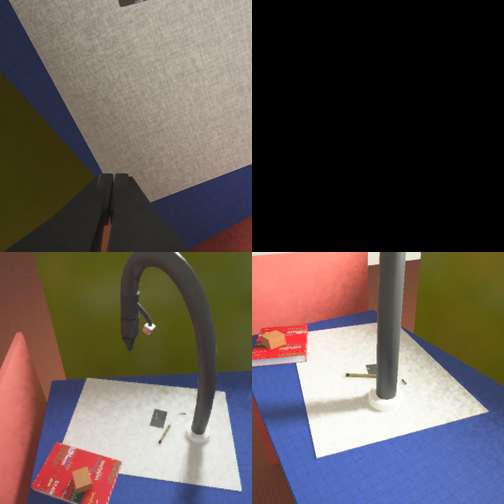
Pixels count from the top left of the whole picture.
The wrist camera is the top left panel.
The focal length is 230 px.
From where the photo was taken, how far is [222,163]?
0.400 meters

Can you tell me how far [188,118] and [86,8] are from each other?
0.221 m

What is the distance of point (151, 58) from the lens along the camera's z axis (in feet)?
1.122

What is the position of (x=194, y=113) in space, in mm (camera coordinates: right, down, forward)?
(112, -21, 370)

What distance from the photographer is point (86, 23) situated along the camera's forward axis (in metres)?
0.327

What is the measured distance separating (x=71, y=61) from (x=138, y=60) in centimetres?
9.9

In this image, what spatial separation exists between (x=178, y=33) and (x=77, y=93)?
17.5cm

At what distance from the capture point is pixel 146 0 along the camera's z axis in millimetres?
317

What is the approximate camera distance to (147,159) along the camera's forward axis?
0.397 meters

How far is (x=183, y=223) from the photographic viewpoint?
17.55 inches

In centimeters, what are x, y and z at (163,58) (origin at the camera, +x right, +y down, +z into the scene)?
(5.5, -10.1, 34.2)

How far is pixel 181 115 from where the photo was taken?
371 millimetres

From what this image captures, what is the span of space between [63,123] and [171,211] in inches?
10.08

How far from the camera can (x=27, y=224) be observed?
0.578m

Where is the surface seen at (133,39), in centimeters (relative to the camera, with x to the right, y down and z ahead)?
(1.0, -12.5, 33.4)

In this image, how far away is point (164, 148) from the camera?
1.281ft
